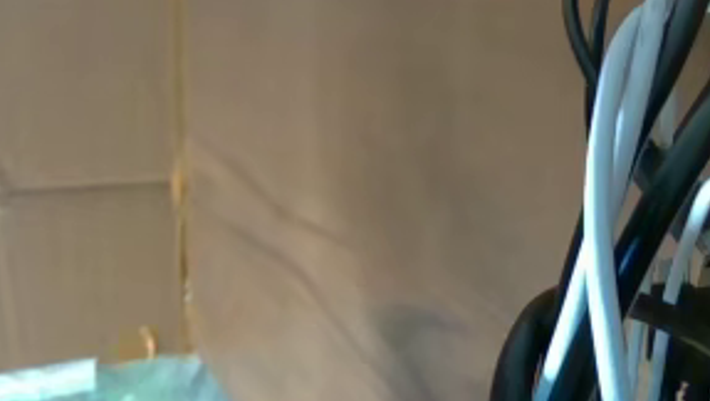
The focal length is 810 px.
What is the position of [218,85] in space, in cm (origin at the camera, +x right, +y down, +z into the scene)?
(-11.9, -10.4, 77.6)

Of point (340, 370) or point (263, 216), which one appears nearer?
point (340, 370)

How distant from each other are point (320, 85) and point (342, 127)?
0.145ft

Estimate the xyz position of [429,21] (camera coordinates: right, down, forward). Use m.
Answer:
(0.041, -0.094, 0.430)

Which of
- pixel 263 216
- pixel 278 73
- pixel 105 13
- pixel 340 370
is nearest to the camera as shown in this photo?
pixel 340 370

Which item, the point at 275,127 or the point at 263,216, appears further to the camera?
the point at 263,216

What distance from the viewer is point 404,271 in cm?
48.0

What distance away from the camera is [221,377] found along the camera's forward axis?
87.9 cm

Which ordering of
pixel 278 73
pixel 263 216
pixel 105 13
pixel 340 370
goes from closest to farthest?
pixel 340 370
pixel 278 73
pixel 263 216
pixel 105 13

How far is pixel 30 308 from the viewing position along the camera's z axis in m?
0.930

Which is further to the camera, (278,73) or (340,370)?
(278,73)

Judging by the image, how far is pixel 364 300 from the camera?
1.758ft

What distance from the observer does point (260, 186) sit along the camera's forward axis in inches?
27.50

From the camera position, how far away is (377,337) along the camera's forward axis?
1.721 ft

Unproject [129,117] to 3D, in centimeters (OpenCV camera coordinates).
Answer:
(-23.1, -8.6, 91.4)

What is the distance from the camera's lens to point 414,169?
45.9 centimetres

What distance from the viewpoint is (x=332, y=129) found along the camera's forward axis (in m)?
0.555

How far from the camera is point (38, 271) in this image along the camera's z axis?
3.023 ft

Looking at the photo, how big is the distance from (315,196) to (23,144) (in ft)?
1.375

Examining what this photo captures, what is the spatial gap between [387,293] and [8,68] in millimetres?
531

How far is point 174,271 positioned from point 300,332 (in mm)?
366

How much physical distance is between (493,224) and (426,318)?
0.093 meters

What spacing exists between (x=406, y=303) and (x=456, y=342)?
0.056 m
